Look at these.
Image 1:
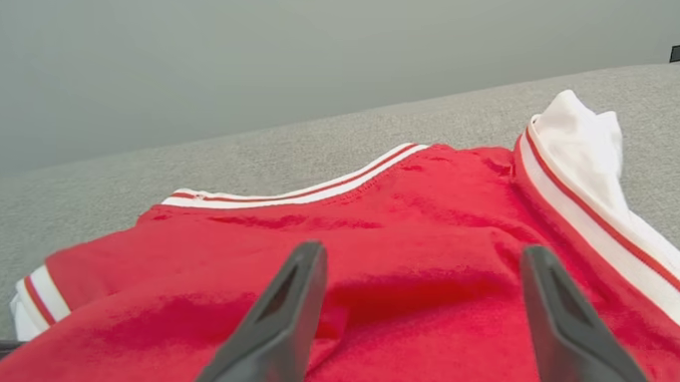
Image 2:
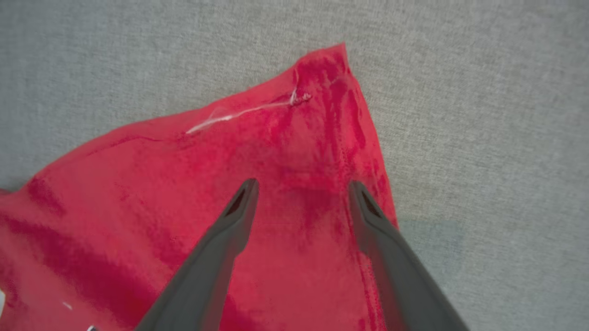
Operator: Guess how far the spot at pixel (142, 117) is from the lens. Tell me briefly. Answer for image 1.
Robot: Close to 66cm.
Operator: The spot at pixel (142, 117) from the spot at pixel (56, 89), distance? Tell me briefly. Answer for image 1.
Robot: My estimate is 10cm.
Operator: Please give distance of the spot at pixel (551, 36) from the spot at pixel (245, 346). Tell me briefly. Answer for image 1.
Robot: About 57cm.
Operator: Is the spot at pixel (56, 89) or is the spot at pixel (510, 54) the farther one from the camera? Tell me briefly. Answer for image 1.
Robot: The spot at pixel (56, 89) is further.
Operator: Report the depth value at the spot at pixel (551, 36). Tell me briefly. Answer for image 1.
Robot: Close to 54cm.
